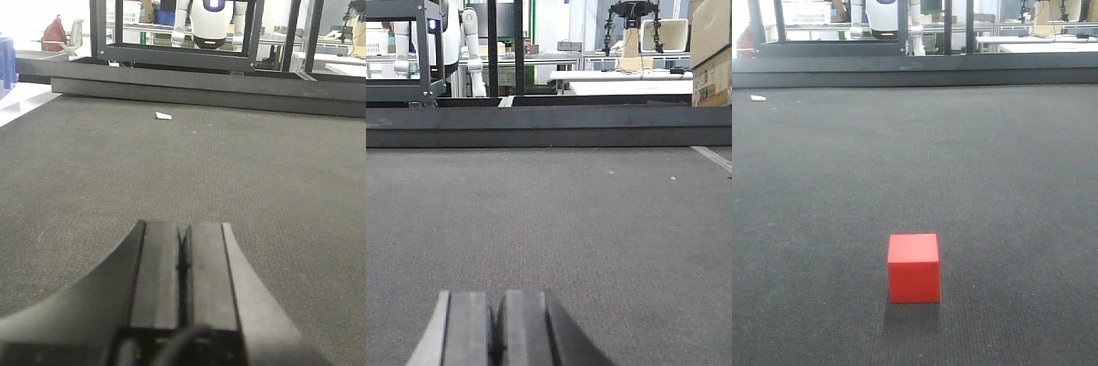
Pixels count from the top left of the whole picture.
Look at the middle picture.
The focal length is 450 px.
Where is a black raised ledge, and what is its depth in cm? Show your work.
Location: (492, 136)
Edge pixels: (490, 108), (491, 148)
Apparent span = sqrt((491 - 490)^2 + (148 - 108)^2) = 40 px
Actual span: about 8.0 cm
Distance = focal length * actual span / apparent span = 450 * 8.0 / 40 = 90.0 cm
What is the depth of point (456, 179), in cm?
73.1
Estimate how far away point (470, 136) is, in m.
0.903
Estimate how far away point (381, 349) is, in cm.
33.7
